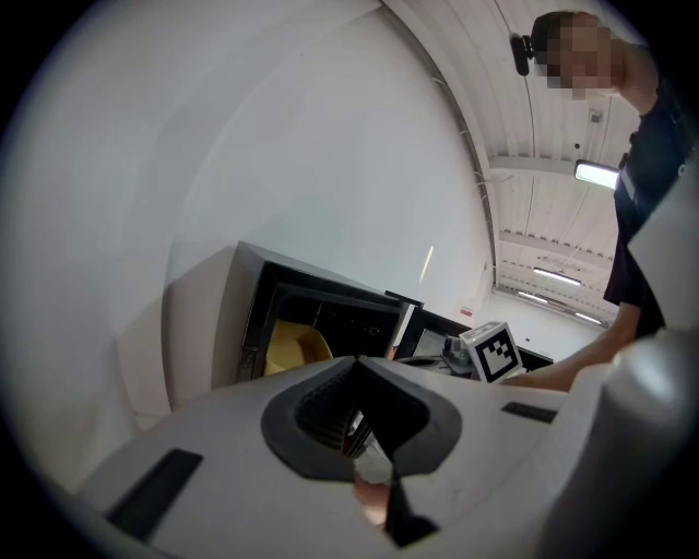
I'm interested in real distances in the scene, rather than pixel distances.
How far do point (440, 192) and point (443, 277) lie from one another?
0.786m

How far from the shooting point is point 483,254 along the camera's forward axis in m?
2.535

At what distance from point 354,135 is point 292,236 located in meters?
0.491

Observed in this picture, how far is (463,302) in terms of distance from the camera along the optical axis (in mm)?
2187

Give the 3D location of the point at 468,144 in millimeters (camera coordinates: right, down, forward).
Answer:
(1249, -1437, 1259)

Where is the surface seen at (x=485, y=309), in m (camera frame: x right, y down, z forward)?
(4.408, 1.057, 4.521)

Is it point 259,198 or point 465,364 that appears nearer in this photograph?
point 465,364

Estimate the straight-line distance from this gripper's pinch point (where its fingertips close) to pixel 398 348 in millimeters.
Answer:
350

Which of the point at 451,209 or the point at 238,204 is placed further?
the point at 451,209

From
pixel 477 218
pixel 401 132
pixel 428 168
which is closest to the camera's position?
pixel 401 132

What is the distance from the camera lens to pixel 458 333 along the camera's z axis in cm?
35.0

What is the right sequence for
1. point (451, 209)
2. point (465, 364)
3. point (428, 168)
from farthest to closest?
point (451, 209)
point (428, 168)
point (465, 364)

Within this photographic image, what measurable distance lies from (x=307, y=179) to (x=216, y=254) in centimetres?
37.9

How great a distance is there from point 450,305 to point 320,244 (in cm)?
188.7

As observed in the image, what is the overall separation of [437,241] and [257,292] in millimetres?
1317

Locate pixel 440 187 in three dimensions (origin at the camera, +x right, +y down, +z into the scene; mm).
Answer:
(658, -673, 1046)

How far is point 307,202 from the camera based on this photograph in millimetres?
531

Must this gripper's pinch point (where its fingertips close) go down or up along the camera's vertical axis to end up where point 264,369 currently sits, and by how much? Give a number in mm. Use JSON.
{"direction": "down", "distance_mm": 74}

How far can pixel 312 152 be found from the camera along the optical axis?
0.483 meters

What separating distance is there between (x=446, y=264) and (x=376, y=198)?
108.4cm

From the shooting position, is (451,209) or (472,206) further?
(472,206)

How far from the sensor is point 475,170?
4.877 ft

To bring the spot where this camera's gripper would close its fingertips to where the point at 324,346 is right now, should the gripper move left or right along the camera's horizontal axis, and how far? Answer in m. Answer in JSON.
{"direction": "left", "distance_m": 0.065}

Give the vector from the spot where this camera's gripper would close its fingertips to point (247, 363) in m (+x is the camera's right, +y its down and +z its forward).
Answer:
(-0.144, 0.058, 0.069)

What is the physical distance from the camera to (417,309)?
1.264 feet

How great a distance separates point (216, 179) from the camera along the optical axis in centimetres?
34.1

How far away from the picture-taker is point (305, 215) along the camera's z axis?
0.541 metres
